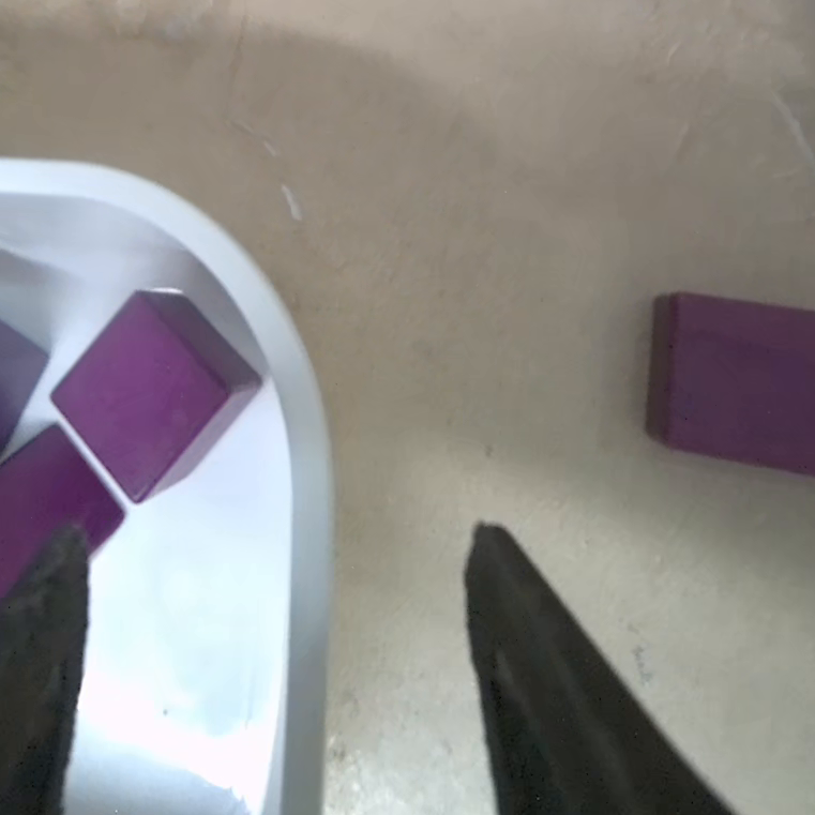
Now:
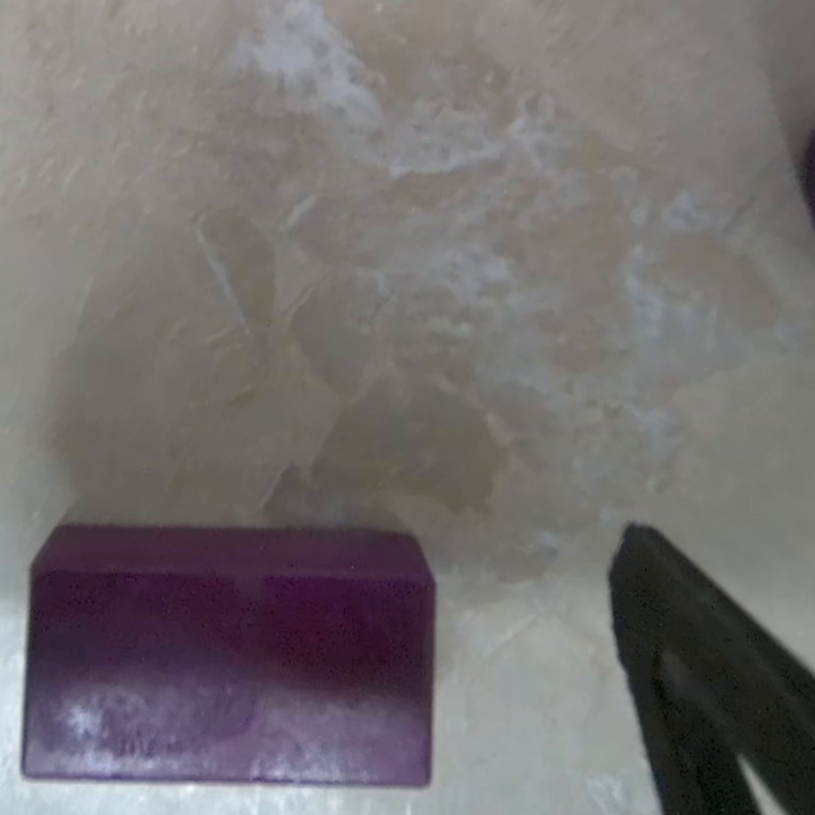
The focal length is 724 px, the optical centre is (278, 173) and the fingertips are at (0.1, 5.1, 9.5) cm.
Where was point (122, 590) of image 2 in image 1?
[737, 338]
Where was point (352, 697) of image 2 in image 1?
out of view
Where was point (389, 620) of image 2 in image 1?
out of view
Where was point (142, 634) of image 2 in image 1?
[756, 370]
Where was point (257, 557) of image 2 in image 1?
out of view
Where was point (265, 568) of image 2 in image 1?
out of view
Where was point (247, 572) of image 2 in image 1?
out of view
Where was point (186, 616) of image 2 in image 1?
[794, 363]
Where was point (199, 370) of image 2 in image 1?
[775, 196]
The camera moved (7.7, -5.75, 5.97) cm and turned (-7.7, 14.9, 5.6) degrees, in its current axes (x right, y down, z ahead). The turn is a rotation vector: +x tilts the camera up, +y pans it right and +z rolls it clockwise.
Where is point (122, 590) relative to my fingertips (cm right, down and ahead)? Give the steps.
In image 1: (737, 338)
Lens distortion: small
Corrected for the turn = (737, 338) rotated by (7.7, -14.9, -5.6) degrees = (508, 194)
Disparity in y = 194 − 590 = -396 px
Pixels from centre = 194 − 173 = 21 px
Depth = (focal length × move down − pixels from centre × move ahead) / disparity = (724 × (-5.75) − 21 × 5.97) / (-396) = (-4163 − 125.37) / (-396) = -4288.37 / (-396) = 10.8 cm
Right of the camera ≈ -2.3 cm
Down from the camera ≈ 5.8 cm
From the fingertips = (right, down, depth) − fingertips = (-2.3, 5.8, 10.8) − (0.1, 5.1, 9.5) = (-2.4, 0.7, 1.3) cm
If I closed now, would that point be between the fingertips? maybe
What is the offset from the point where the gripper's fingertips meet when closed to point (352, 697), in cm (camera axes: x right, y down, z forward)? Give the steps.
In image 1: out of view, so can't triangulate
Depth by eye ≈ 10.5 cm
Right of the camera ≈ 1.1 cm
Down from the camera ≈ 7.1 cm
From the fingertips = (right, down, depth) − fingertips = (1.1, 7.1, 10.5) − (0.1, 5.1, 9.5) = (1.0, 2.0, 1.0) cm
If I closed now, would that point be between the fingertips? no
